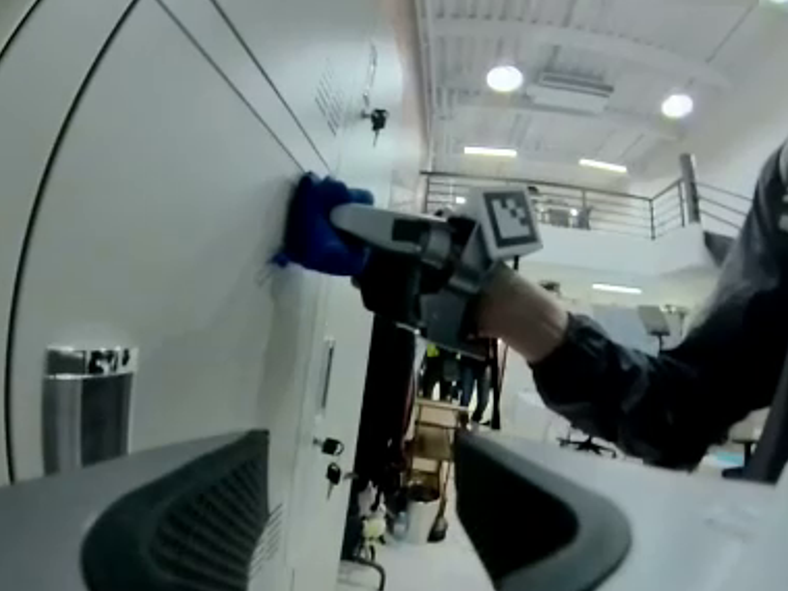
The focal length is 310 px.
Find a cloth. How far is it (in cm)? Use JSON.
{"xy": [318, 222], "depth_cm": 24.7}
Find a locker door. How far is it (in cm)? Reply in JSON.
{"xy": [152, 200], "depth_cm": 12.3}
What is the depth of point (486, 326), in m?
0.276
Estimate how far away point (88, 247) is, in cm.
9.6
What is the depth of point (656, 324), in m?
2.151
